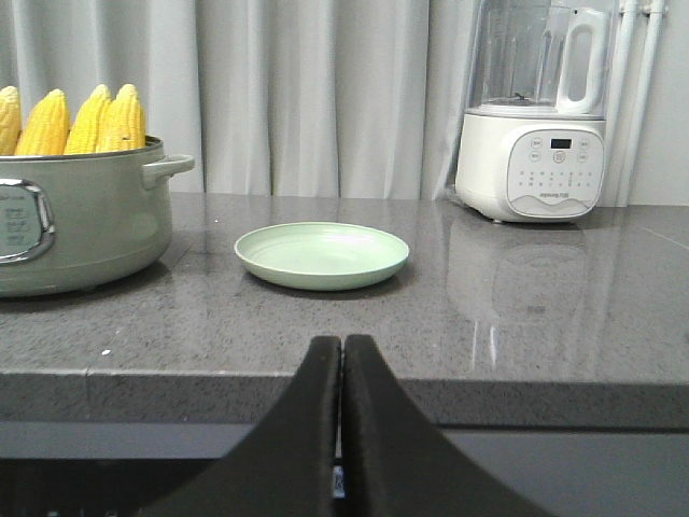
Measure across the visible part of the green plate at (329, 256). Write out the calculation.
Real size ≈ 18.7 cm
Opposite edges: (239, 256), (407, 256)
Apparent size = 407 - 239 = 168 px
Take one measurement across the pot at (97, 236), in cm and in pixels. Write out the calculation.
Real size ≈ 12.1 cm
Opposite edges: (87, 155), (104, 283)
Apparent size = √((104 - 87)² + (283 - 155)²) = 129 px
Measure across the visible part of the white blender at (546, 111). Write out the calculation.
Real size ≈ 20.9 cm
Opposite edges: (466, 107), (603, 114)
Apparent size = √((603 - 466)² + (114 - 107)²) = 137 px
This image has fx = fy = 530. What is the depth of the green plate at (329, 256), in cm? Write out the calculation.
Depth = focal length · real size / apparent size = 530 · 18.7 / 168 = 59.0 cm
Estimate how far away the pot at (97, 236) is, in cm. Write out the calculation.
Depth = focal length · real size / apparent size = 530 · 12.1 / 129 = 49.7 cm
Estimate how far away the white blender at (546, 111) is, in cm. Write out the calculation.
Depth = focal length · real size / apparent size = 530 · 20.9 / 137 = 80.9 cm
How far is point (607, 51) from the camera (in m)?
0.79
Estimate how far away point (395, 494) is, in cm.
6.2
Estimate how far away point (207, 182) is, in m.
1.00
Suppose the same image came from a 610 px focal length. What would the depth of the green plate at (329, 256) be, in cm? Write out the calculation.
Depth = focal length · real size / apparent size = 610 · 18.7 / 168 = 67.9 cm
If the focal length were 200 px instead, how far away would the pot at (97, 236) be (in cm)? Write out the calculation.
Depth = focal length · real size / apparent size = 200 · 12.1 / 129 = 18.8 cm
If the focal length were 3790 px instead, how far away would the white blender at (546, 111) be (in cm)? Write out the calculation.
Depth = focal length · real size / apparent size = 3790 · 20.9 / 137 = 578.2 cm
